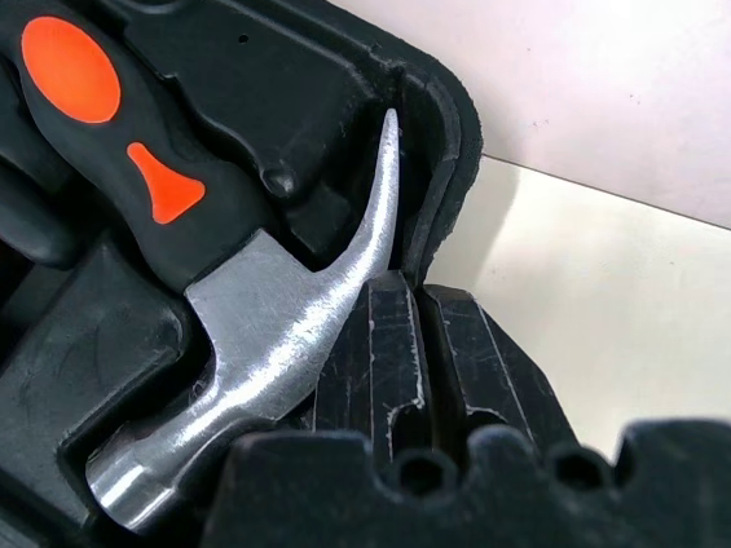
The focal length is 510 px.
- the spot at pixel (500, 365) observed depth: 3 in
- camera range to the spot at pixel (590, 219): 5 in
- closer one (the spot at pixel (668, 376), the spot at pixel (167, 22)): The spot at pixel (668, 376)
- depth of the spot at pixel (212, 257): 5 in
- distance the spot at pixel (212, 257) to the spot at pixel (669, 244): 4 in
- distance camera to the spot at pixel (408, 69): 5 in
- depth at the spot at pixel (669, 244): 5 in
